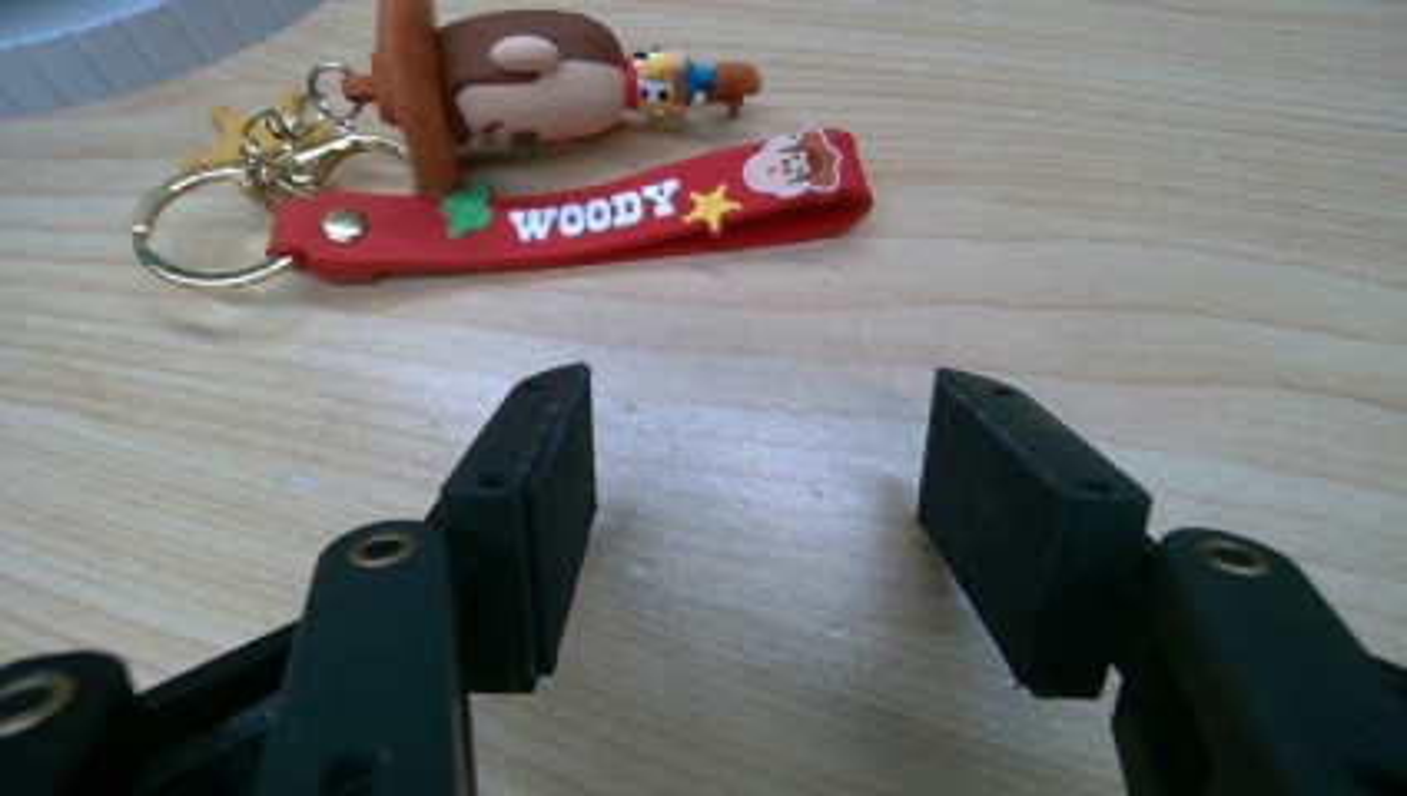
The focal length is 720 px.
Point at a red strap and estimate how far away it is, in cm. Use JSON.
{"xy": [774, 190], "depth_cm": 12.9}
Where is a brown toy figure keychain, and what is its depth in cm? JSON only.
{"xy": [509, 74], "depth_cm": 12.5}
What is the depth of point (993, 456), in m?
0.079
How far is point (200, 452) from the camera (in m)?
0.120
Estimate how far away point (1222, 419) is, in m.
0.119
